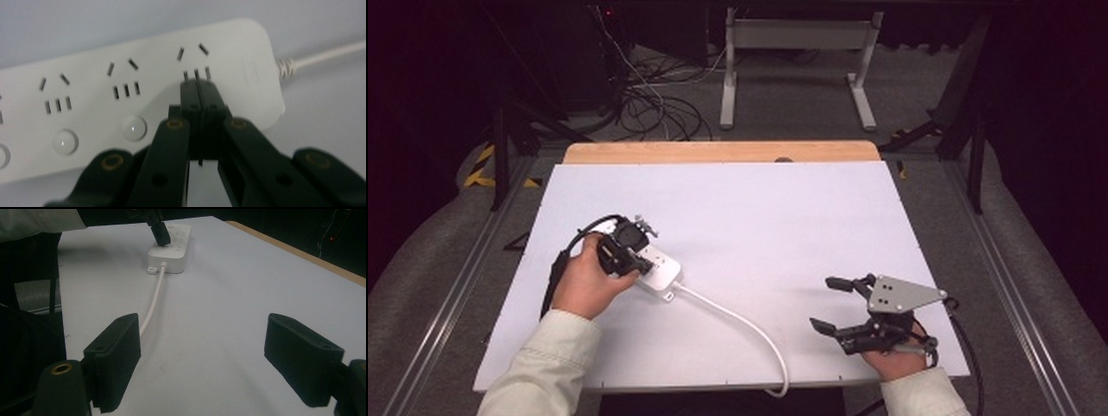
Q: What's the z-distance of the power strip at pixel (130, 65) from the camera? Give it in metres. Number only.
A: 0.111
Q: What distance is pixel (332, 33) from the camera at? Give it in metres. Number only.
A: 0.138
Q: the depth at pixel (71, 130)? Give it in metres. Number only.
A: 0.110
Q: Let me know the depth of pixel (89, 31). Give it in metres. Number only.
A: 0.143
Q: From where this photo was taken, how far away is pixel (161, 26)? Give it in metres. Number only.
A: 0.142
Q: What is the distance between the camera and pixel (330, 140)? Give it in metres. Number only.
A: 0.137
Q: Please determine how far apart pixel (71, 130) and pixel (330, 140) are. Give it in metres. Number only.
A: 0.177
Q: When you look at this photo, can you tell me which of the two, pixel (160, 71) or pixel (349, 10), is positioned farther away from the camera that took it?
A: pixel (349, 10)
